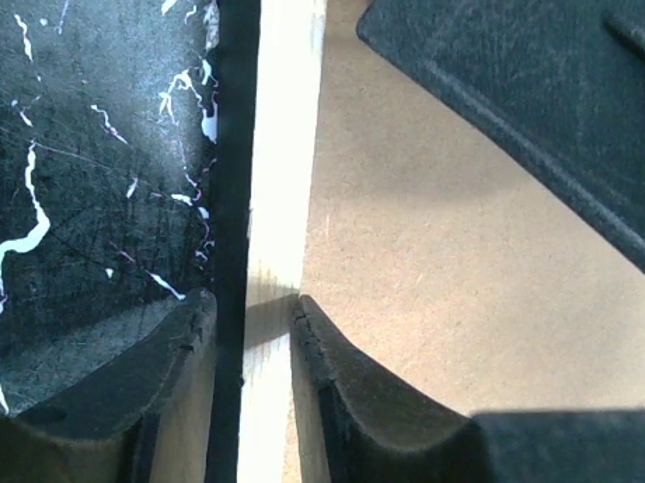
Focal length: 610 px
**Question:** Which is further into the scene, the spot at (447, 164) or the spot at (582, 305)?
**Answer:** The spot at (582, 305)

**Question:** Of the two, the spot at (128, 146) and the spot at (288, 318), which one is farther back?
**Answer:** The spot at (288, 318)

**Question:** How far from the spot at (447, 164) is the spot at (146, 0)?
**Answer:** 8.8 cm

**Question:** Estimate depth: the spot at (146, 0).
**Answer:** 11.8 cm

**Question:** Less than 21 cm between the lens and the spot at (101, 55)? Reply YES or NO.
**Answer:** YES

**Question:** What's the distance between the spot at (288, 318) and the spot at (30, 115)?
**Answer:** 7.8 cm

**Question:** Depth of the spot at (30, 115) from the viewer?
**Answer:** 11.6 cm

